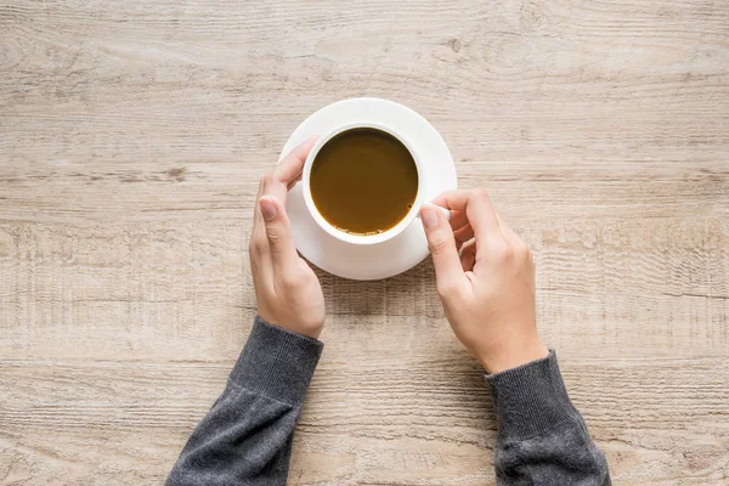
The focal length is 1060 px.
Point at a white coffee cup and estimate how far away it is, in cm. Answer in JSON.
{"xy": [342, 232], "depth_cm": 86.1}
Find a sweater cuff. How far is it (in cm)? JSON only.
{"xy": [530, 399], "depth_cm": 87.5}
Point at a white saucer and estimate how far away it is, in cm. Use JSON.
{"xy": [410, 237], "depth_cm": 88.2}
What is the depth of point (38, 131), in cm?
94.1
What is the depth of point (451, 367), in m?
0.932
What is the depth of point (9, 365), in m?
0.945
